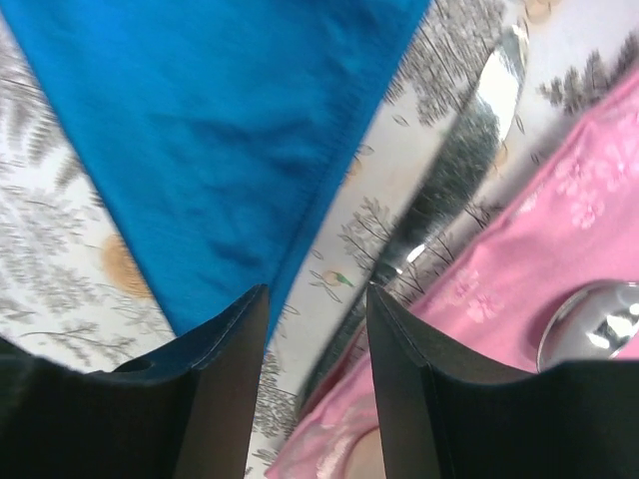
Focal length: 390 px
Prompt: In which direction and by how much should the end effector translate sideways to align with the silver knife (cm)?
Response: Probably 6.3cm to the right.

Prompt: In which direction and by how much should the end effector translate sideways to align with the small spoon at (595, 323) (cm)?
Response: Probably 12.0cm to the right.

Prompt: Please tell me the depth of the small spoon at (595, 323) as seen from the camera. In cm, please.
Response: Roughly 16.7cm.

